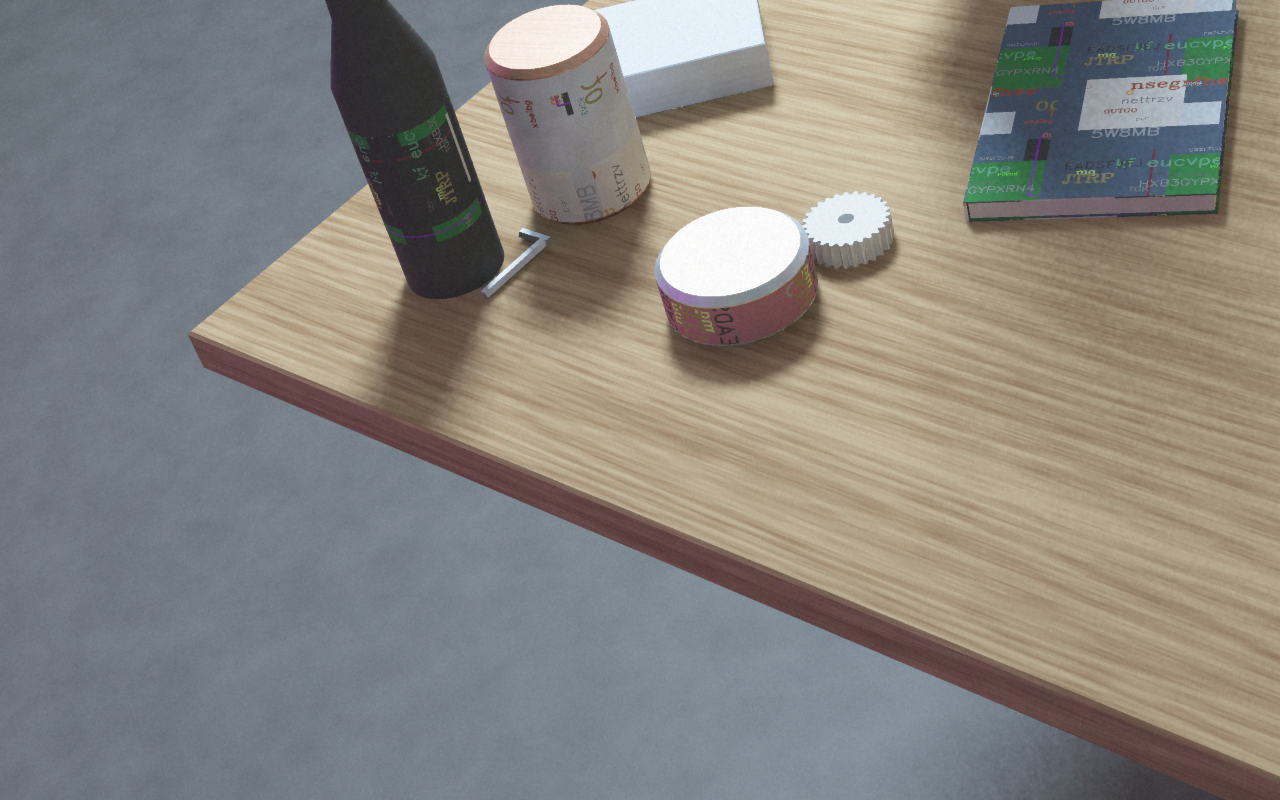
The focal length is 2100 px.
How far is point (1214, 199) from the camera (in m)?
1.107
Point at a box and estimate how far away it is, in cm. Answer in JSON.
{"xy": [688, 50], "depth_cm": 129.9}
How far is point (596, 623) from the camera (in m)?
1.983
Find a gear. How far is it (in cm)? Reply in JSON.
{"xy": [849, 229], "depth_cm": 114.8}
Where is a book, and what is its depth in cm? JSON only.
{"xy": [1106, 111], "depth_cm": 117.7}
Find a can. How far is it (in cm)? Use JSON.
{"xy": [568, 113], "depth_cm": 118.6}
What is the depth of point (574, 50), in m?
1.176
